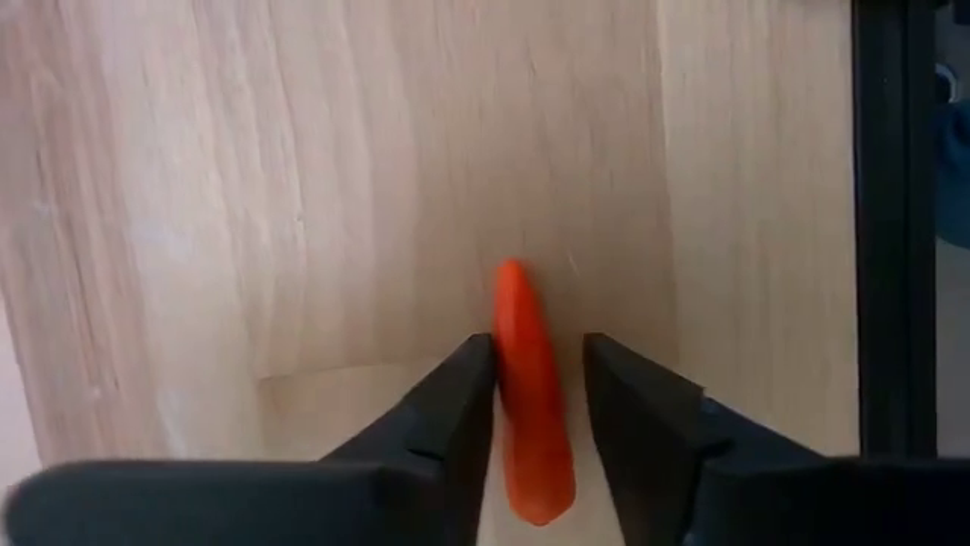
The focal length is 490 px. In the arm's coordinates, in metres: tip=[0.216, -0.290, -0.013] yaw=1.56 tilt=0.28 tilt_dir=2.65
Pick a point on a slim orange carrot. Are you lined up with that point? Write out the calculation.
Slim orange carrot: pixel (529, 402)
Spot straight below the gripper: (534, 363)
Offset right in the picture ≈ -0.004 m
Offset up in the picture ≈ -0.004 m
Picture right, in the arm's axes = (cos(yaw), sin(yaw)) = (cos(1.56), sin(1.56)) = (0.011, 1.000)
Picture up, in the arm's axes = (-sin(yaw), cos(yaw)) = (-1.000, 0.011)
Move = offset right * picture right + offset up * picture up = -0.004 * (0.011, 1.000) + (-0.004) * (-1.000, 0.011) = (0.004, -0.004) m
Target = tip + move = (0.216, -0.290) + (0.004, -0.004) = (0.220, -0.294) m
Length of the move = sqrt(0.004^2 + (-0.004)^2) = 0.006 m
Lined up (within 0.02 m)? 0.006 < 0.02, so yes
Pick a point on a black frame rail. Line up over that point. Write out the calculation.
Black frame rail: pixel (894, 228)
Spot straight below the gripper: (534, 363)
Offset right in the picture ≈ 0.078 m
Offset up in the picture ≈ 0.030 m
Picture right, in the arm's axes = (cos(yaw), sin(yaw)) = (cos(1.56), sin(1.56)) = (0.011, 1.000)
Picture up, in the arm's axes = (-sin(yaw), cos(yaw)) = (-1.000, 0.011)
Move = offset right * picture right + offset up * picture up = 0.078 * (0.011, 1.000) + 0.030 * (-1.000, 0.011) = (-0.029, 0.078) m
Target = tip + move = (0.216, -0.290) + (-0.029, 0.078) = (0.187, -0.212) m
Length of the move = sqrt((-0.029)^2 + 0.078^2) = 0.083 m
Lined up before the move (within 0.02 m)? 0.083 >= 0.02, so no
